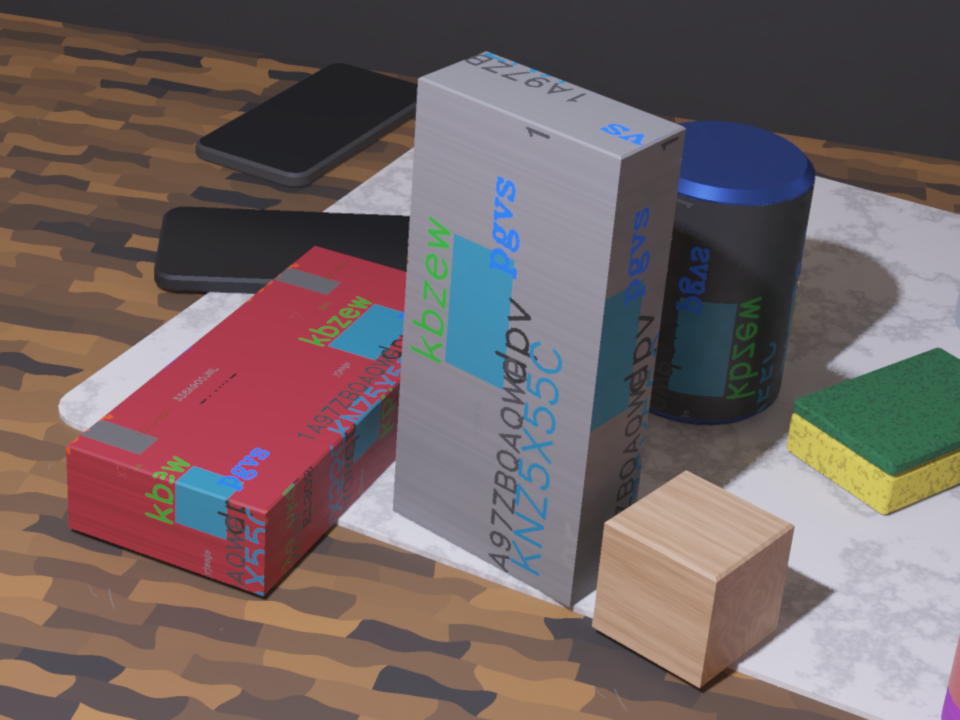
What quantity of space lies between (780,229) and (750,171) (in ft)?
0.09

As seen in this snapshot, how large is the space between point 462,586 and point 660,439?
0.438 ft

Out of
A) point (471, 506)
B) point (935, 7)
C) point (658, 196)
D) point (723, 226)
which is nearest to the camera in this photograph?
point (658, 196)

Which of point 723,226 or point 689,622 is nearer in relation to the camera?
point 689,622

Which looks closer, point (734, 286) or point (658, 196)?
point (658, 196)

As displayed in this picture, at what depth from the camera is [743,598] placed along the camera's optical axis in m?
0.72

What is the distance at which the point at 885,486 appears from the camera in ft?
2.69

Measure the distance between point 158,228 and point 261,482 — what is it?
0.28m

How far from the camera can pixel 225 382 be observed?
0.81 m

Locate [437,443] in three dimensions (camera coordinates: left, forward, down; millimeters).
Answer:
(16, 775, 31)

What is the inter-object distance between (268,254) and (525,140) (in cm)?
29.4

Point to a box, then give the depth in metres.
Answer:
[253,428], 0.781 metres

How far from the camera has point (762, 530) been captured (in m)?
0.73

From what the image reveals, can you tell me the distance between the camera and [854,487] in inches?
32.85

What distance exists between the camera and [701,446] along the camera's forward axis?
0.86 meters

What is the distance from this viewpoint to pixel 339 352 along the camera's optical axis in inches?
32.83

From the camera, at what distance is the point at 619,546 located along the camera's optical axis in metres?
0.73

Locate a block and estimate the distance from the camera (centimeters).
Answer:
(692, 577), 70.9 centimeters

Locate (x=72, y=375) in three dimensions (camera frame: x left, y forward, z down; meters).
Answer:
(0.172, 0.881, 0.007)
